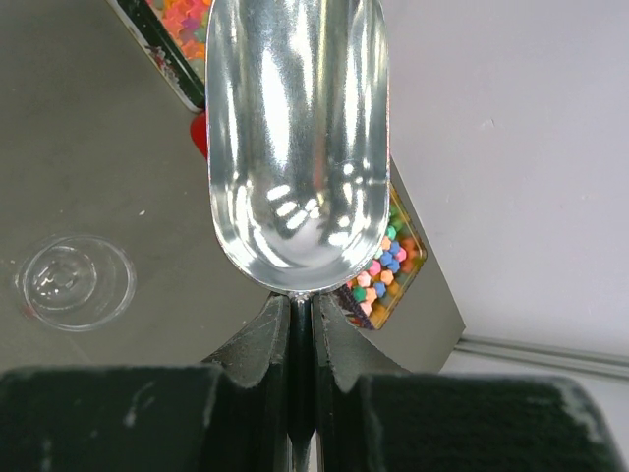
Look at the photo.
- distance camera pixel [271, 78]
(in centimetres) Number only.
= 11.6
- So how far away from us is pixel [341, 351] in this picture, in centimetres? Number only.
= 8.5
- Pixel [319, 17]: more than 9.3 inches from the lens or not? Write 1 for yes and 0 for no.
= 0
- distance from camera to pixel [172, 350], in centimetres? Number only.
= 40.2
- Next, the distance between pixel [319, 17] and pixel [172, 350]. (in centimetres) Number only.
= 37.2
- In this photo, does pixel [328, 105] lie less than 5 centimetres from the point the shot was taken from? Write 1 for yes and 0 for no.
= 0
